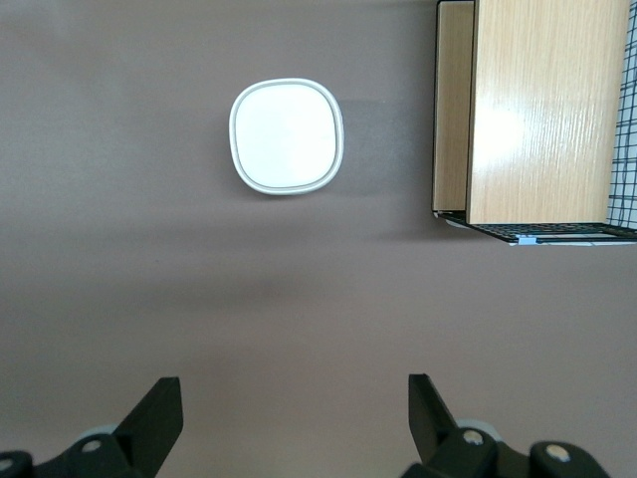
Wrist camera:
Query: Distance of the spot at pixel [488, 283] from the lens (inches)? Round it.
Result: roughly 24 inches
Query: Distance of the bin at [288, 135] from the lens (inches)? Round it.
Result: roughly 17 inches
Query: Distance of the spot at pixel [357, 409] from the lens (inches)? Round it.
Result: roughly 25 inches
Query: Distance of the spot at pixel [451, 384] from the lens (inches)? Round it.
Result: roughly 25 inches
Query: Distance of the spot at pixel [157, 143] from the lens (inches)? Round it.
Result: roughly 23 inches
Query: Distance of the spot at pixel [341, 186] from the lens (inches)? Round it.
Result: roughly 23 inches
